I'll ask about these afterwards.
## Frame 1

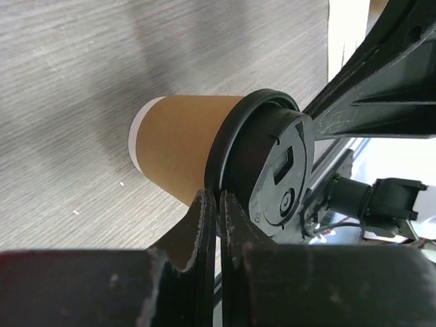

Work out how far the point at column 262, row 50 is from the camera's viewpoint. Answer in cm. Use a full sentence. The z-distance from the camera to the point at column 262, row 50 is 30.0 centimetres.
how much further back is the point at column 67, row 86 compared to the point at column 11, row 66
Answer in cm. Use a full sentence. The extra depth of the point at column 67, row 86 over the point at column 11, row 66 is 2.2 centimetres.
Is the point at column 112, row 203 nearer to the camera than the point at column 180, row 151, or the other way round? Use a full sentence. Of the point at column 112, row 203 and the point at column 180, row 151, the one nearer the lens is the point at column 180, row 151.
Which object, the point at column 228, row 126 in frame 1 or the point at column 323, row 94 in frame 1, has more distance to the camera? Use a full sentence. Looking at the point at column 228, row 126 in frame 1 and the point at column 323, row 94 in frame 1, the one further back is the point at column 323, row 94 in frame 1.
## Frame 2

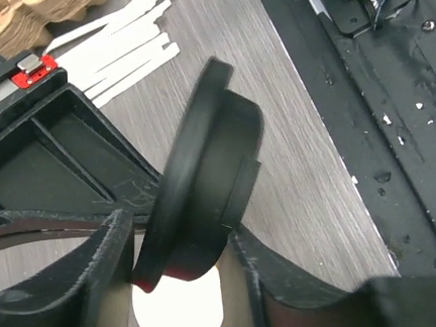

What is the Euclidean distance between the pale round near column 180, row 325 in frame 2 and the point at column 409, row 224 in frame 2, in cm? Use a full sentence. The actual distance between the pale round near column 180, row 325 in frame 2 and the point at column 409, row 224 in frame 2 is close to 22.1 centimetres.
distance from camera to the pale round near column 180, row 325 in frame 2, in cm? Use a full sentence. The distance from the camera to the pale round near column 180, row 325 in frame 2 is 32.2 centimetres.
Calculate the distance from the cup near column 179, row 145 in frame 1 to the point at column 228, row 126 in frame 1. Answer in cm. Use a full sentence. Between the cup near column 179, row 145 in frame 1 and the point at column 228, row 126 in frame 1, the distance is 3.5 centimetres.
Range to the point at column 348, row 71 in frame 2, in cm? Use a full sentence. From the lens, the point at column 348, row 71 in frame 2 is about 40.8 centimetres away.
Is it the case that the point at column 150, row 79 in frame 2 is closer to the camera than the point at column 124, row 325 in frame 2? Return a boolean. false
